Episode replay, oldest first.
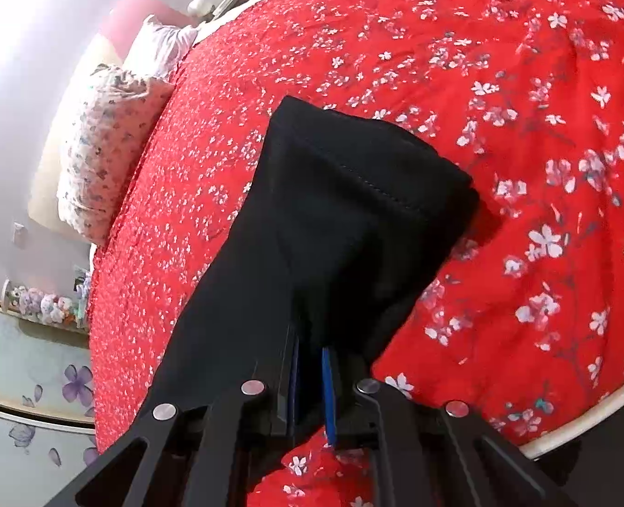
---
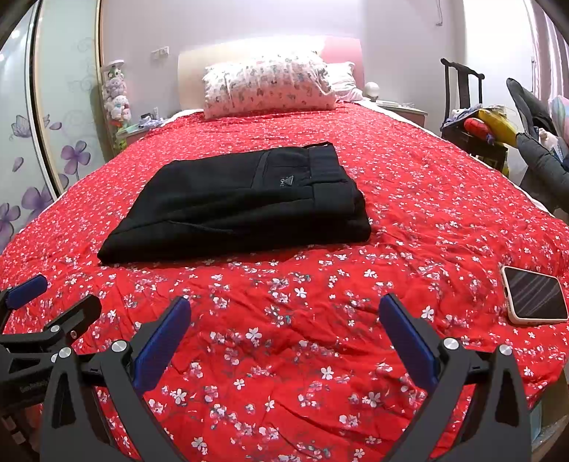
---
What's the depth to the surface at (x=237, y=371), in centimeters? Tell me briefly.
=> 13.1 centimetres.
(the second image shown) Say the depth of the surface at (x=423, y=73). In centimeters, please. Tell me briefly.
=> 140.5 centimetres from the camera.
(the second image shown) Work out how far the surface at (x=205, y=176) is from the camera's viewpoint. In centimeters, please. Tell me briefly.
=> 30.4 centimetres, roughly.
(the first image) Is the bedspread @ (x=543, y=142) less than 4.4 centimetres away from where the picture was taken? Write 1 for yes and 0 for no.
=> 0
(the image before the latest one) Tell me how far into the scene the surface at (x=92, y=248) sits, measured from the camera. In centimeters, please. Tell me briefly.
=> About 133.0 centimetres.
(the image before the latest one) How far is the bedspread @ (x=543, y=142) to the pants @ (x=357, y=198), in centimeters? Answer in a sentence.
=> My estimate is 8.0 centimetres.
